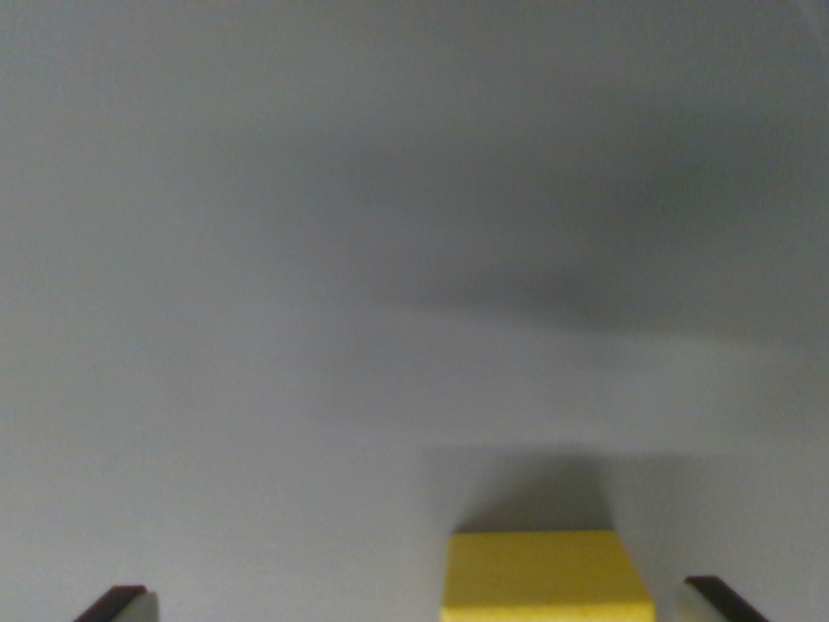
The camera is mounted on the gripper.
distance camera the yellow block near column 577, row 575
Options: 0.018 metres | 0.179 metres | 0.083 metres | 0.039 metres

0.179 metres

